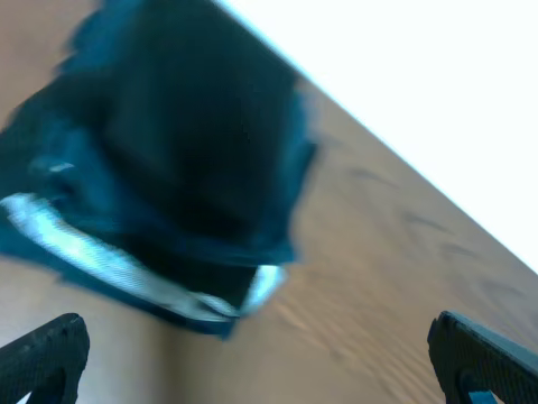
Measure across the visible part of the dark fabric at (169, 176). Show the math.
Real size ≈ 24.6 cm
Endpoints: (54, 79), (272, 264)
Size in the image = √((272 − 54)² + (264 − 79)²) = 286 px
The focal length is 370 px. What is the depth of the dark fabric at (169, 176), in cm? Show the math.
Distance from the camera = focal length × real size / size in the image = 370 × 24.6 / 286 = 31.8 cm
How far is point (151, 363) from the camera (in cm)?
35.8
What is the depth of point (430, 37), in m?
0.448
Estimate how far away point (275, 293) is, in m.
0.438
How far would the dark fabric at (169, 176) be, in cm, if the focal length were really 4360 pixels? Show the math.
Distance from the camera = focal length × real size / size in the image = 4360 × 24.6 / 286 = 375.0 cm
